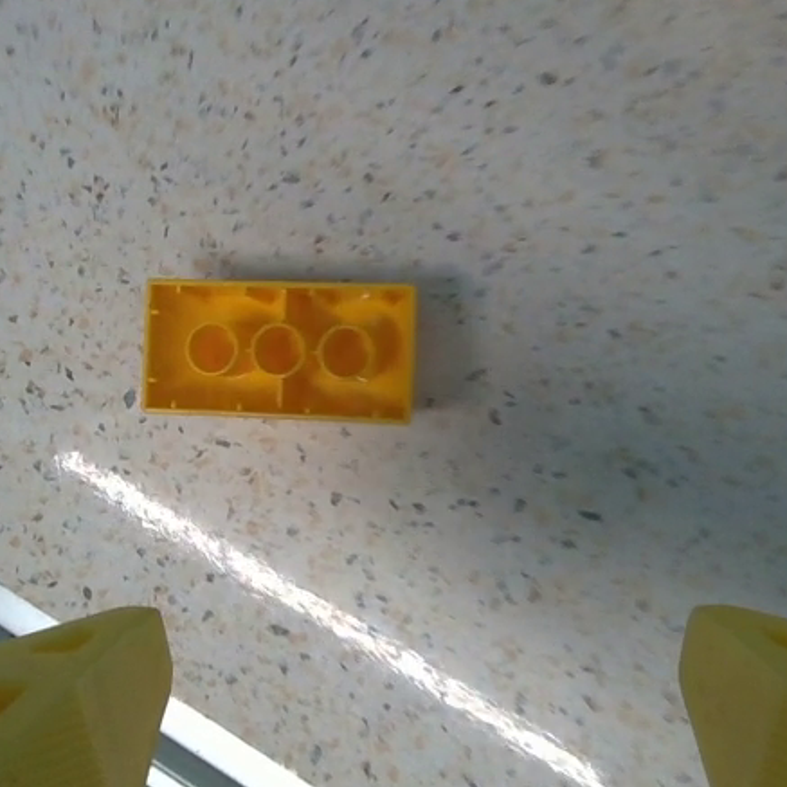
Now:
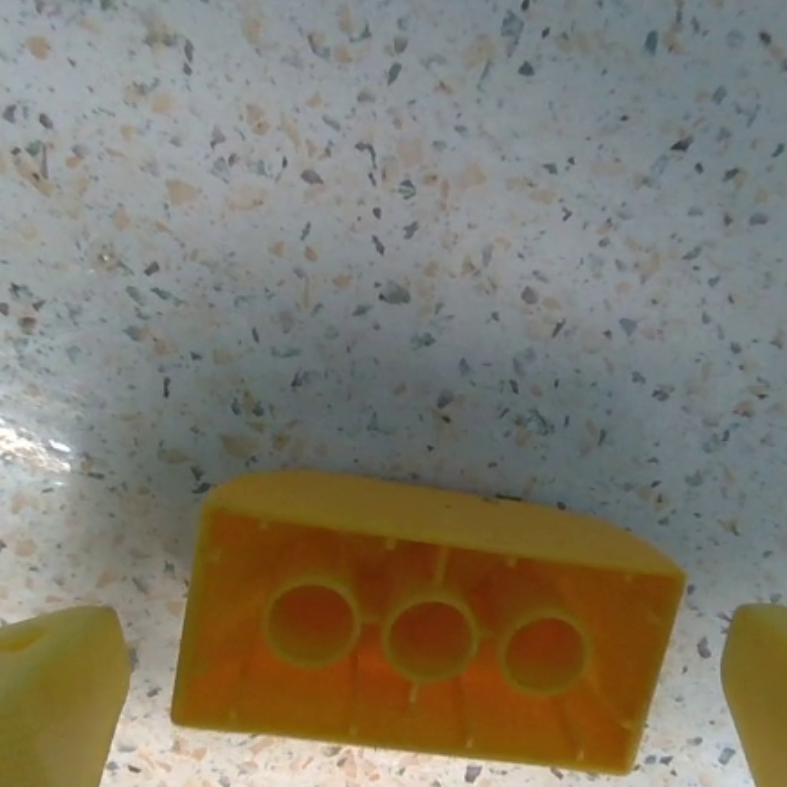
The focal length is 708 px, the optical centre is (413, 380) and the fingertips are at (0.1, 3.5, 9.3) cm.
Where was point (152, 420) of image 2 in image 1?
[157, 251]
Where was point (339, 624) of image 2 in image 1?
[227, 348]
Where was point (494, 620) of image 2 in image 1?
[312, 335]
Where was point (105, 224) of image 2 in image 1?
[143, 143]
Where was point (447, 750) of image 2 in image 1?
[292, 415]
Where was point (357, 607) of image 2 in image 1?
[235, 336]
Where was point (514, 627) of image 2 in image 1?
[324, 337]
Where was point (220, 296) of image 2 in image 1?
[198, 180]
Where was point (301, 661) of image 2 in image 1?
[208, 372]
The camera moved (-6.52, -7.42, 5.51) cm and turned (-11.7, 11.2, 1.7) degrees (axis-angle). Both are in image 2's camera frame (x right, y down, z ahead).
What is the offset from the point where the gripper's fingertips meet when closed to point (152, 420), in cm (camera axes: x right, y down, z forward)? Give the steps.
Same point in image 1: (157, 251)
Lens distortion: small
With the camera's turn undone = (157, 251) rotated by (11.7, -11.2, -1.7) degrees = (-45, 82)
Disparity in y = 82 − 420 = -338 px
Pixels from centre = 82 − 380 = -298 px
Depth = (focal length × move down − pixels from centre × move ahead) / disparity = (708 × (-7.42) − (-298) × 5.51) / (-338) = (-5253.36 − (-1641.98)) / (-338) = -3611.38 / (-338) = 10.7 cm
Right of the camera = (x − centre x) × depth / focal length = (152 − 413) × 10.7 / 708 = -3.9 cm
Down from the camera = (y − centre y) × depth / focal length = (420 − 380) × 10.7 / 708 = 0.6 cm
Offset = (right, down, depth) − fingertips = (-3.9, 0.6, 10.7) − (0.1, 3.5, 9.3) = (-4.0, -2.9, 1.4) cm
Between the fingers? no
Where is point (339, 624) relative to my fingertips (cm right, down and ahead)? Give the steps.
Same point in image 1: (227, 348)
Lens distortion: small
With the camera's turn undone = (227, 348) rotated by (11.7, -11.2, -1.7) degrees = (56, 199)
Disparity in y = 199 − 624 = -425 px
Pixels from centre = 199 − 380 = -181 px
Depth = (focal length × move down − pixels from centre × move ahead) / disparity = (708 × (-7.42) − (-181) × 5.51) / (-425) = (-5253.36 − (-997.31)) / (-425) = -4256.05 / (-425) = 10.0 cm
Right of the camera = (x − centre x) × depth / focal length = (339 − 413) × 10.0 / 708 = -1.0 cm
Down from the camera = (y − centre y) × depth / focal length = (624 − 380) × 10.0 / 708 = 3.4 cm
Offset = (right, down, depth) − fingertips = (-1.0, 3.4, 10.0) − (0.1, 3.5, 9.3) = (-1.1, -0.1, 0.7) cm
Between the fingers? maybe
